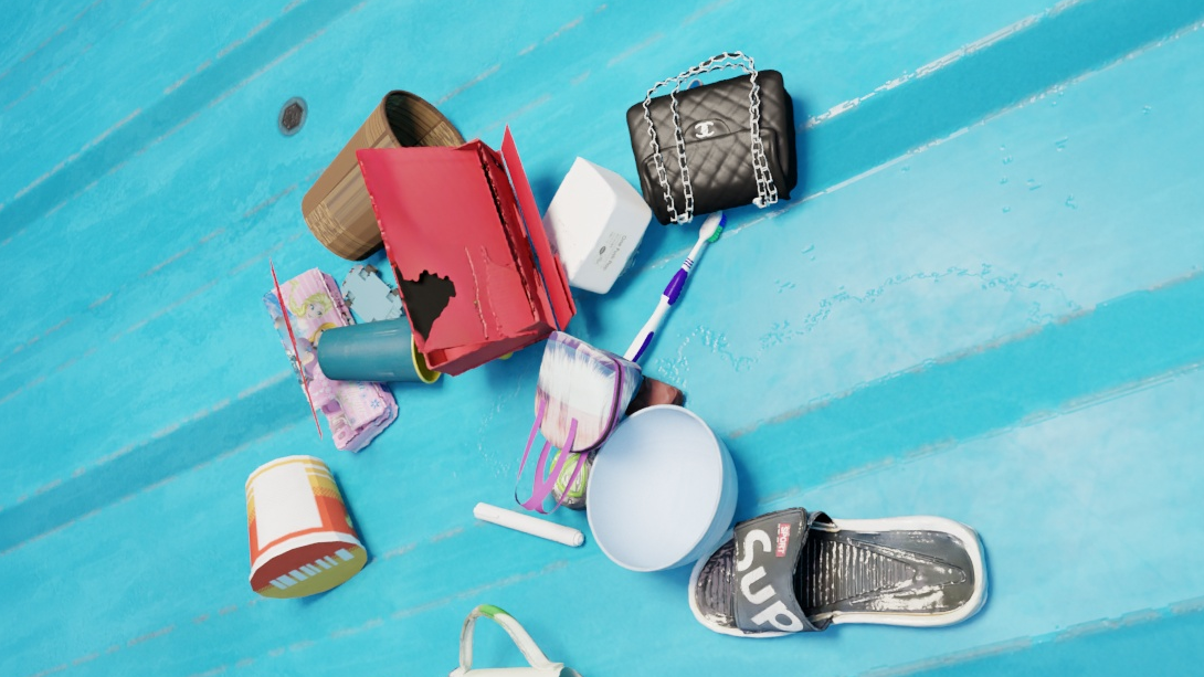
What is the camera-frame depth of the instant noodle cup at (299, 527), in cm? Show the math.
Opposite edges: (303, 455), (303, 597)
Actual size across the line of sight ≈ 15.9 cm
Size in pixels = 597 − 455 = 142 px
Focal length ≈ 1010 px
Depth = focal length × actual size / size in pixels = 1010 × 15.9 / 142 = 113.1 cm
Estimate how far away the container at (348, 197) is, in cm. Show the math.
Opposite edges: (434, 106), (322, 245)
Actual size across the line of sight ≈ 20.2 cm
Size in pixels = √((434 − 322)² + (245 − 106)²) = 179 px
Depth = focal length × actual size / size in pixels = 1010 × 20.2 / 179 = 114.0 cm
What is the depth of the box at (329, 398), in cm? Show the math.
Opposite edges: (274, 270), (365, 447)
Actual size across the line of sight ≈ 23.3 cm
Size in pixels = √((365 − 274)² + (447 − 270)²) = 199 px
Depth = focal length × actual size / size in pixels = 1010 × 23.3 / 199 = 118.3 cm
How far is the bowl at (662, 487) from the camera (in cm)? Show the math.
Opposite edges: (661, 405), (661, 570)
Actual size across the line of sight ≈ 15.2 cm
Size in pixels = 570 − 405 = 165 px
Depth = focal length × actual size / size in pixels = 1010 × 15.2 / 165 = 93.0 cm
